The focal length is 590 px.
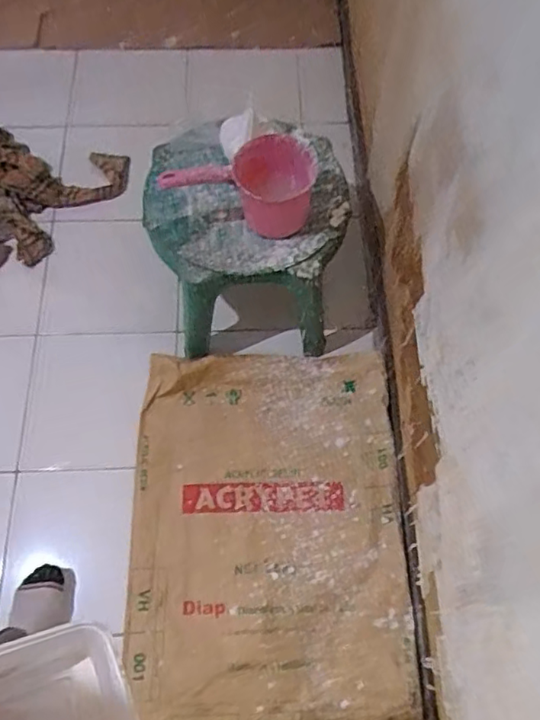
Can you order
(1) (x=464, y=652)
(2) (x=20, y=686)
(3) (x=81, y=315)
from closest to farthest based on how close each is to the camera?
(2) (x=20, y=686), (1) (x=464, y=652), (3) (x=81, y=315)

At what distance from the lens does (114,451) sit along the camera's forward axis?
4.213 feet

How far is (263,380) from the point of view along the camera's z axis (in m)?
1.17

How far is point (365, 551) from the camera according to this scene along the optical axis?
104.0 centimetres

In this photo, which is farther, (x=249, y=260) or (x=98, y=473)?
(x=98, y=473)

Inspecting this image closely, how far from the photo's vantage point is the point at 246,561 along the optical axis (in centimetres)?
104.0

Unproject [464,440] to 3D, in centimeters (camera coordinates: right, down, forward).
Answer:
(25.3, 10.4, 75.3)

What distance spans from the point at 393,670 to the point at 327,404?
1.612ft

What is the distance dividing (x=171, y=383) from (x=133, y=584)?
0.39 m

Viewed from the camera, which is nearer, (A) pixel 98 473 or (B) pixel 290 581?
(B) pixel 290 581

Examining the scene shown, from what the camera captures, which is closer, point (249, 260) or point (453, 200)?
point (453, 200)

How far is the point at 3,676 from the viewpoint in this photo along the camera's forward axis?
1.401 ft

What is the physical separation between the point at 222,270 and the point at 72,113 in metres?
0.69

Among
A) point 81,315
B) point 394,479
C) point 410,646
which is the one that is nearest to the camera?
point 410,646

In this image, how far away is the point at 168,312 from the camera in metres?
1.26

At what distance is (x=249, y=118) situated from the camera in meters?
1.06

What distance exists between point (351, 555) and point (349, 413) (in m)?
0.27

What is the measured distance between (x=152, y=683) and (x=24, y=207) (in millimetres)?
1029

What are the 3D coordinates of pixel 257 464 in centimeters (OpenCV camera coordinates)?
(-2.4, 20.4, 113.2)

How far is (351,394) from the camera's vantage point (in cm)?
117.6

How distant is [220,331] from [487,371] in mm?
684

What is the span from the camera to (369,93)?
4.451 feet

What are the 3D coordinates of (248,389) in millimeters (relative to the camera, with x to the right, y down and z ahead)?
(-44, 60, 1176)
